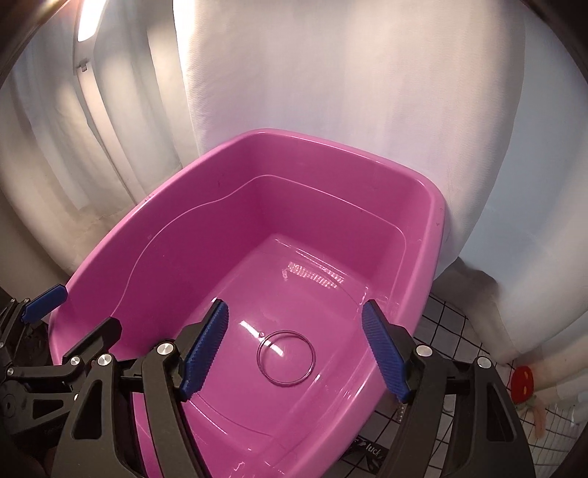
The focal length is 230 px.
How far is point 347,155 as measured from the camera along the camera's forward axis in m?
0.217

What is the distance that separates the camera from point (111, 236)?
16.9 cm

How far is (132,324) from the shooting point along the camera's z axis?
0.215m

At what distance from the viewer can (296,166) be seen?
0.867ft

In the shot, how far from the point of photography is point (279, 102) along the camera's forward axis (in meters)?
0.237

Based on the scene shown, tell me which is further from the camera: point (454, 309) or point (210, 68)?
point (454, 309)

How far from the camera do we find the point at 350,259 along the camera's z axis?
0.314 metres

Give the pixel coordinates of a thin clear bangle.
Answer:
(285,357)

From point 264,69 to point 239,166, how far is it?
0.128m

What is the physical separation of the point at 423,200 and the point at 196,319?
12.75 inches

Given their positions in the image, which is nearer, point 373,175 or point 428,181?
point 428,181

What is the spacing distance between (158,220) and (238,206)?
116 mm

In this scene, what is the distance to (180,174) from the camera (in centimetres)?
21.2

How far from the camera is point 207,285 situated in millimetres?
312

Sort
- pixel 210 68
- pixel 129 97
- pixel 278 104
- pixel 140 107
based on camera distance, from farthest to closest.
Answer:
pixel 140 107 → pixel 129 97 → pixel 278 104 → pixel 210 68

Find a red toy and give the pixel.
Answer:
(523, 378)

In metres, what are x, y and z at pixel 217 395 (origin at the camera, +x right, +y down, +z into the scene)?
(-0.102, 0.190, 0.241)

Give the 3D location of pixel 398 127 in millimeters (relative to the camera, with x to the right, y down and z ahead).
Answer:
(99, -117, 177)

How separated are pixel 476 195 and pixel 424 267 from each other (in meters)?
0.083
